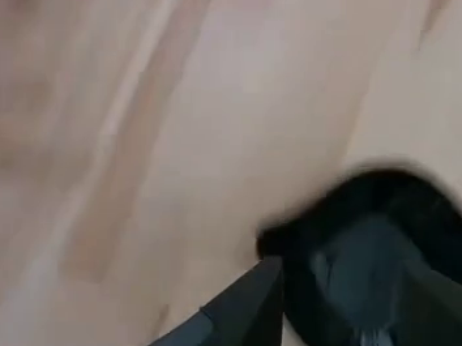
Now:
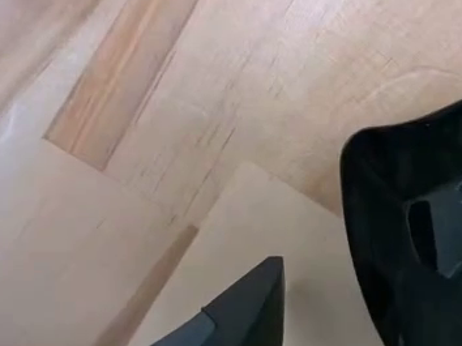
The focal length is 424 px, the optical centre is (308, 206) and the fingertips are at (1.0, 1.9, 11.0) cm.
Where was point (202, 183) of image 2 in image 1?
[168, 276]
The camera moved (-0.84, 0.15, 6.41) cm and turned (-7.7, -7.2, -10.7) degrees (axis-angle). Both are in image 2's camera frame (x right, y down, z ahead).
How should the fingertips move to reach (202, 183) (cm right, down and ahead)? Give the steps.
Match in image 1: (168, 276)
Lens distortion: small
Corrected for the turn = (168, 276) rotated by (7.7, 7.2, 10.7) degrees = (221, 196)
Shift in x = 221 - 202 = 19 px
Pixels from centre = 221 - 308 = -87 px
Depth = (focal length * move right - pixels from centre * move ahead) / shift = (424 * (-0.84) - (-87) * 6.41) / 19 = (-356.16 - (-557.67)) / 19 = 201.51 / 19 = 10.6 cm
Right of the camera = (x - centre x) * depth / focal length = (202 - 308) * 10.6 / 424 = -2.6 cm
Down from the camera = (y - centre y) * depth / focal length = (183 - 206) * 10.6 / 424 = -0.6 cm
From the fingertips = (right, down, depth) - fingertips = (-2.6, -0.6, 10.6) - (1.0, 1.9, 11.0) = (-3.6, -2.5, -0.4) cm
If I closed now, would that point be between the fingertips? no
